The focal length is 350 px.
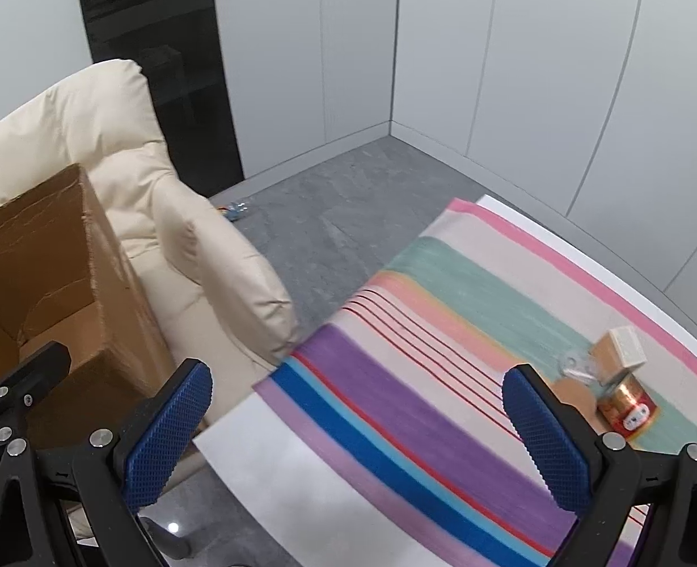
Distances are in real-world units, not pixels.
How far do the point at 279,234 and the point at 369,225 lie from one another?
0.982 ft

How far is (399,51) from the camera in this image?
120.5cm

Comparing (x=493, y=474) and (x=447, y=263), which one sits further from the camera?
(x=447, y=263)

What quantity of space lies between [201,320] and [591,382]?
49.2cm

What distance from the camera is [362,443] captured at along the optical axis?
301mm

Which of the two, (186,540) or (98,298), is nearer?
(98,298)

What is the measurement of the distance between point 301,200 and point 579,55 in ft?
3.505

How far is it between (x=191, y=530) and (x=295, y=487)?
55.7 centimetres

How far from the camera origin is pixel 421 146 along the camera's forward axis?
1.431 m

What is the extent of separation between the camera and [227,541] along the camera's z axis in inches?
22.31

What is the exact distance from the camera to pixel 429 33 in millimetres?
1045

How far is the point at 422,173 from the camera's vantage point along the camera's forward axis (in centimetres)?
133.8

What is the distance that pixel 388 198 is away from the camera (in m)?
1.239

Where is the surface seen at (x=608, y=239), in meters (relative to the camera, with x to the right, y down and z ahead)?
(0.887, -0.138, 0.948)

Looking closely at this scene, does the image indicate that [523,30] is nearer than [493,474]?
No

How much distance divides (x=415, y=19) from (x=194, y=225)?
122.8cm

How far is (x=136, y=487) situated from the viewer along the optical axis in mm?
59

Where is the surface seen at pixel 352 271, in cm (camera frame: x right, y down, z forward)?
(1.2, -3.5, 103.0)

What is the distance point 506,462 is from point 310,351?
231mm

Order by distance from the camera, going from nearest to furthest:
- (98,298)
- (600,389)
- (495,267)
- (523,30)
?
1. (98,298)
2. (600,389)
3. (495,267)
4. (523,30)

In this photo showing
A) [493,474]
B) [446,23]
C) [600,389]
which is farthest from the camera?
[446,23]

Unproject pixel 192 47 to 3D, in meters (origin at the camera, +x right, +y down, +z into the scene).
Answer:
(-0.445, -0.654, 0.748)

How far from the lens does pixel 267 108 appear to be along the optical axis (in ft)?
3.482
